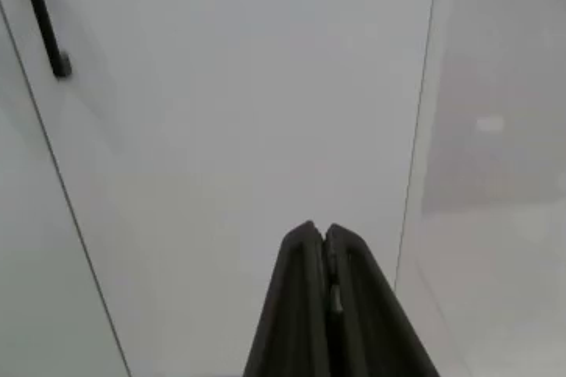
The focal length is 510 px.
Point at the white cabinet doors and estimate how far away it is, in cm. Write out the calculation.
Pixel: (228, 161)
Opposite edges: (64, 177), (407, 177)
Size in pixels = 407 - 64 = 343 px
True size ≈ 37.2 cm
Distance from the camera = focal length · true size / size in pixels = 510 · 37.2 / 343 = 55.3 cm
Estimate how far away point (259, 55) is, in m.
0.474
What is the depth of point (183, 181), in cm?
55.4
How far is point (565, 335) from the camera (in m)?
0.906
